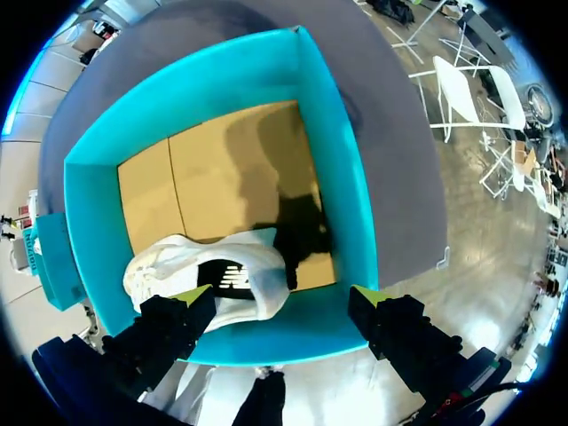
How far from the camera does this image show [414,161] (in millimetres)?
244

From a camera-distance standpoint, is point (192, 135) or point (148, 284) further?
point (192, 135)

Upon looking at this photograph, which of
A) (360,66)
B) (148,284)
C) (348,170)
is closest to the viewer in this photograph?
(348,170)

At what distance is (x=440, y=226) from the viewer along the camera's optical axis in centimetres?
25.6

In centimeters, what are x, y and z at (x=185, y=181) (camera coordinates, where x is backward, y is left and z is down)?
(-25.6, 14.8, -5.5)

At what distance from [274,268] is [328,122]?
13.9 cm

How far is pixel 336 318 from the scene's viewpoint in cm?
18.1

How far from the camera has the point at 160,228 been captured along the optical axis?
266 millimetres

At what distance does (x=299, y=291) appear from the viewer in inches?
10.46

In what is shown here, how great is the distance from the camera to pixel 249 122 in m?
0.243

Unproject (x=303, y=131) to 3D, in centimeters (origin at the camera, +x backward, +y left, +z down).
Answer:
(-24.3, -3.0, -12.0)

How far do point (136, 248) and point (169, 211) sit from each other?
0.119 m

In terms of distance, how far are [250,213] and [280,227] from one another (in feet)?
0.150

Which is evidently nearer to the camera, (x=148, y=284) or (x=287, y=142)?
(x=148, y=284)

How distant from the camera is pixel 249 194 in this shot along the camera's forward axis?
0.253 m

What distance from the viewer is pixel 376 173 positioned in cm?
25.0

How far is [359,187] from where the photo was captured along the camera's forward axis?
0.117m

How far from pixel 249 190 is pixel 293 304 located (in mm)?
167

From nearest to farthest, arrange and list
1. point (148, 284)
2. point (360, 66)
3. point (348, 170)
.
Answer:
point (348, 170)
point (148, 284)
point (360, 66)

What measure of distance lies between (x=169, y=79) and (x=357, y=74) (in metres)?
0.278

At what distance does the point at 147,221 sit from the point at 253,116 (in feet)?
0.810

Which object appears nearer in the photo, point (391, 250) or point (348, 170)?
point (348, 170)

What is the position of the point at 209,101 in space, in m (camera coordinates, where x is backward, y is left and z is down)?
(-0.193, 0.093, -0.148)
